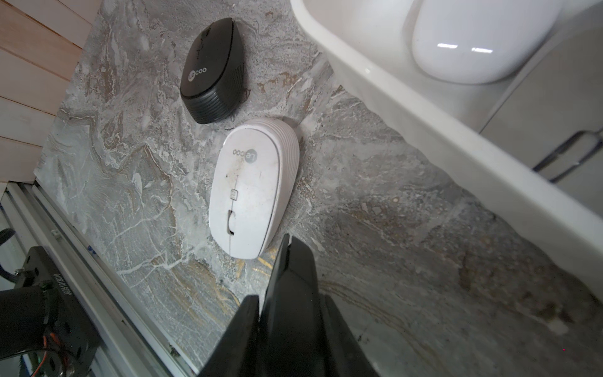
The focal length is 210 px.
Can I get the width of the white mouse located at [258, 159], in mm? 57 millimeters
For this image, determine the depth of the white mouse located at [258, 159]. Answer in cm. 13.8 centimeters
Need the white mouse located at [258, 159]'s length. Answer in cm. 9.5 centimeters
